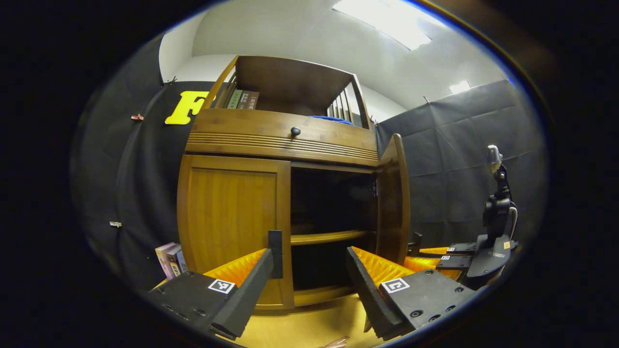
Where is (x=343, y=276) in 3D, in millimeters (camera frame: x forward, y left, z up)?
(515, -153, -485)

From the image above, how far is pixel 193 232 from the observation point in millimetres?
266

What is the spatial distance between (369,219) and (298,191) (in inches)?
13.98

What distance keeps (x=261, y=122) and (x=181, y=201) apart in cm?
30.7

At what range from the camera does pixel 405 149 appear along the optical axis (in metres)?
1.097

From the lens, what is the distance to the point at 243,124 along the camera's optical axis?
36.0 cm

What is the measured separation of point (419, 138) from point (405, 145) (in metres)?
0.147

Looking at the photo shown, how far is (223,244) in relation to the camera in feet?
0.949

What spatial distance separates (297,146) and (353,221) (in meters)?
0.382

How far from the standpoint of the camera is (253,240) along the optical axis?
314mm

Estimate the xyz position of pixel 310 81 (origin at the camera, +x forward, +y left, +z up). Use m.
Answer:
(0.678, -0.014, 0.565)

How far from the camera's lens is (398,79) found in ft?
5.566

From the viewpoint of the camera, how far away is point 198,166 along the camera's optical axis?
0.981 ft

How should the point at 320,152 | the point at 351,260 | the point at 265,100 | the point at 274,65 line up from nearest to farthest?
1. the point at 351,260
2. the point at 320,152
3. the point at 274,65
4. the point at 265,100

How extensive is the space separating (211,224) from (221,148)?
0.677 feet

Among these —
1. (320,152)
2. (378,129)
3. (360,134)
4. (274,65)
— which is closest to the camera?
(320,152)

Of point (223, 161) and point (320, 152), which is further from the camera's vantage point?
point (320, 152)

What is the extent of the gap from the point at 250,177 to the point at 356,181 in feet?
1.301

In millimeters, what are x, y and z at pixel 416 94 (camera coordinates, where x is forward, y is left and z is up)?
(1901, -1957, 1673)

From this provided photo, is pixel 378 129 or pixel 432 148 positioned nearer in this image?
pixel 432 148

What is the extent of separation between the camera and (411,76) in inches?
59.15

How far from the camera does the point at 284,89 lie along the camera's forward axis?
29.00 inches

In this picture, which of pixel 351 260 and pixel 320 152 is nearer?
pixel 351 260
